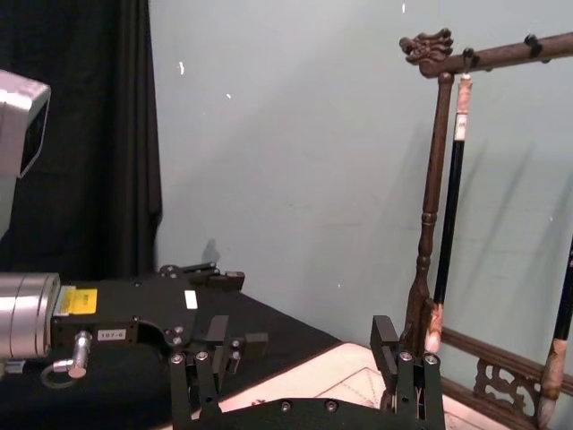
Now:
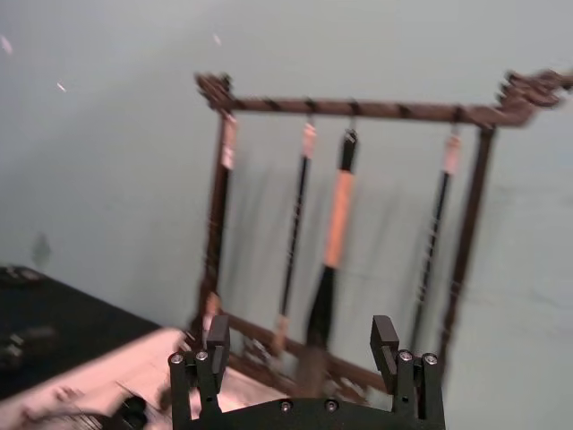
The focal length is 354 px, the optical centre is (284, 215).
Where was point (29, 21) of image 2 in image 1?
[161, 15]
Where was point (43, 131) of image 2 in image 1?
[173, 118]
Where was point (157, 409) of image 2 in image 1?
hidden
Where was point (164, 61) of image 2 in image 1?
[295, 22]
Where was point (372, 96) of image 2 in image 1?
out of view
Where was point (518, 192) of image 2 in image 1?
out of view
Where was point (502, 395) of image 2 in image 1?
out of view
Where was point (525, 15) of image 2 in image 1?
out of view
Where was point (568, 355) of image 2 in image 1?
out of view
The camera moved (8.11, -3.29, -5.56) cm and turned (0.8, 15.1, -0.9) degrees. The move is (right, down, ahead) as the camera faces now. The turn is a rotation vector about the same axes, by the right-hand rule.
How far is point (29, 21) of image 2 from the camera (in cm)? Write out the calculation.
Match in image 1: (161, 15)
Lens distortion: small
Without the rotation = (161, 15) rotated by (-0.8, -15.1, 0.9) degrees = (48, -9)
Disparity in y = -9 − 21 = -30 px
Pixels from centre = -9 − 215 = -224 px
Depth = (focal length × move down − pixels from centre × move ahead) / disparity = (354 × (-3.29) − (-224) × (-5.56)) / (-30) = (-1164.66 − 1245.44) / (-30) = -2410.1 / (-30) = 80.3 cm
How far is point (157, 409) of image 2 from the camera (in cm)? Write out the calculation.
Match in image 1: hidden, so can't triangulate
Depth ≈ 42.0 cm
